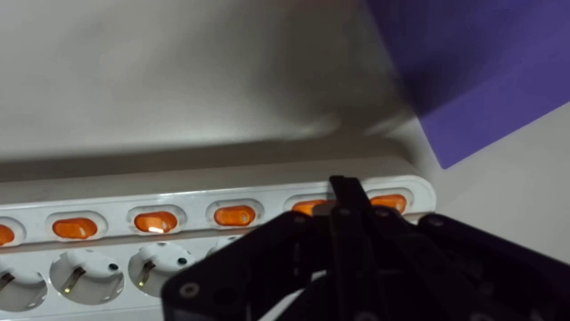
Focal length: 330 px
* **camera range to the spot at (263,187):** 17.4 centimeters
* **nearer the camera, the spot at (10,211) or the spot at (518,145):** the spot at (10,211)
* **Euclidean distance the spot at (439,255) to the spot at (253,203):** 10.3 centimeters
